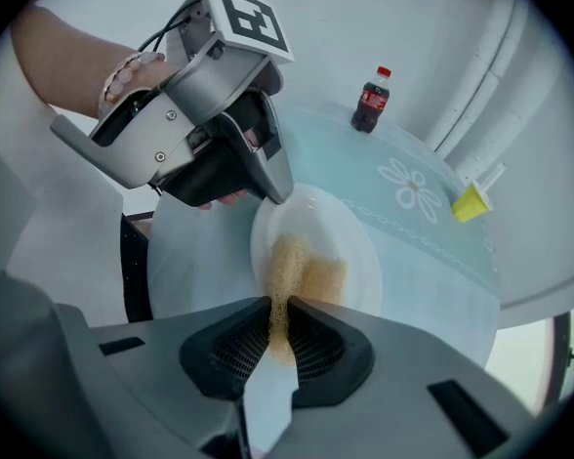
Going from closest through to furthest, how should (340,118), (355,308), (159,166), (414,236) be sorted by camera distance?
(159,166)
(355,308)
(414,236)
(340,118)

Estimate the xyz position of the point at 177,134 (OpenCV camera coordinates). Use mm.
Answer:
(-56, -49, 56)

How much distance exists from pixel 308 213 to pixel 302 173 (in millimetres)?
77

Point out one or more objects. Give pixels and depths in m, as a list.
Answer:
- plate [356, 268]: 0.143 m

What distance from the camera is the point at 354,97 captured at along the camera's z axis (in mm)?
483

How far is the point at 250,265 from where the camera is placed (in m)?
0.142

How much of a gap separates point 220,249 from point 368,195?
21.4cm

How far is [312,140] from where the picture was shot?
25.8 centimetres

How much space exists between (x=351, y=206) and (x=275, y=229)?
0.111 metres

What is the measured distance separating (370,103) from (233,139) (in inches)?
13.43

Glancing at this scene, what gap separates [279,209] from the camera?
16.2 centimetres

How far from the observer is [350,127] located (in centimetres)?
31.1

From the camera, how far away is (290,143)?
24.6 centimetres

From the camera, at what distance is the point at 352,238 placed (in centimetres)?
15.5

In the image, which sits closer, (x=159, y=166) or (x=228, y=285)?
(x=159, y=166)

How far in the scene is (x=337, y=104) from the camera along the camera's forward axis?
387 mm

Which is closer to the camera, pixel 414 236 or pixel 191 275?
pixel 191 275

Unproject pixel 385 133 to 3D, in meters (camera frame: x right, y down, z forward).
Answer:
(0.281, -0.269, 0.330)
